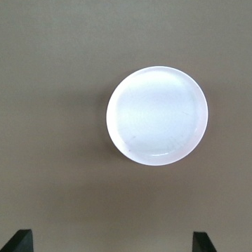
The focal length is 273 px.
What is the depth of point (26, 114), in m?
0.500
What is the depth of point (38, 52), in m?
0.468
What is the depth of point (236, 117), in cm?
52.1
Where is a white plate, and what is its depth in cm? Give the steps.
Pixel: (157, 115)
Opposite edges: (106, 116), (208, 116)
Size in the image = 208 - 106 = 102 px
Physical size ≈ 18.7 cm
Distance from the camera = focal length · physical size / size in the image = 273 · 18.7 / 102 = 50.0 cm
